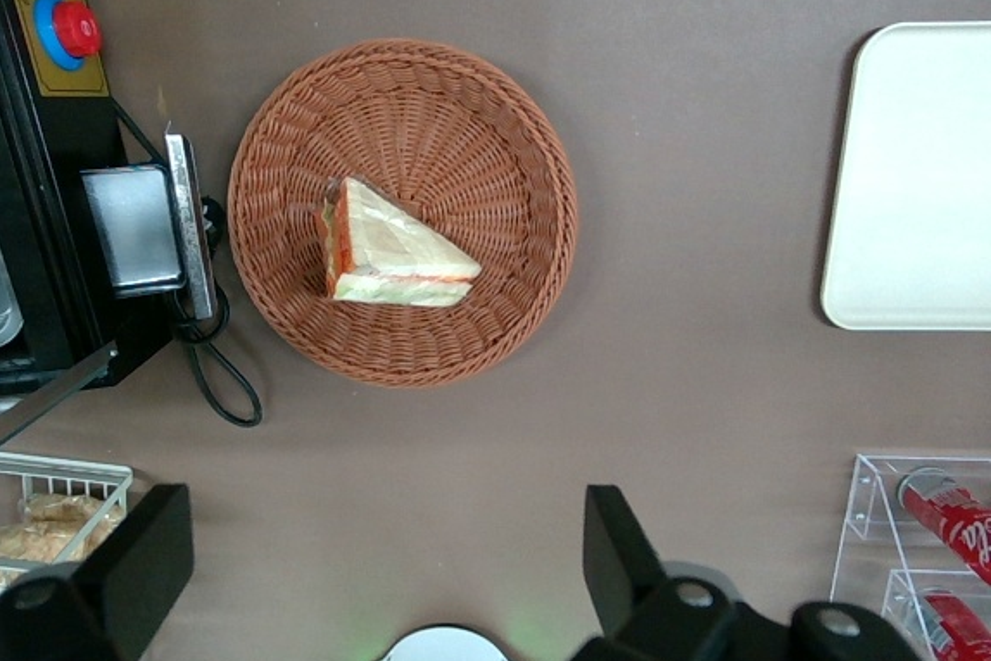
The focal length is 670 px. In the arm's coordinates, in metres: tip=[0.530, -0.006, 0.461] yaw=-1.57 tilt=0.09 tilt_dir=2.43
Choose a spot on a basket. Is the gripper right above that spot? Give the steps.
Basket: at (508, 116)
Where the gripper would land: (456, 222)
Offset right in the image ≈ 0.044 m
Offset up in the image ≈ 0.091 m
Image right, in the arm's axes = (cos(yaw), sin(yaw)) = (cos(-1.57), sin(-1.57)) = (0.001, -1.000)
Image up, in the arm's axes = (-sin(yaw), cos(yaw)) = (1.000, 0.001)
Move = offset right · image right + offset up · image up = 0.044 · (0.001, -1.000) + 0.091 · (1.000, 0.001) = (0.091, -0.044) m
New position = tip + move = (0.530, -0.006) + (0.091, -0.044) = (0.621, -0.050) m
Distance to move = √(0.091² + (-0.044)²) = 0.101 m
Lined up (within 0.02 m)? 0.101 ≥ 0.02, so no
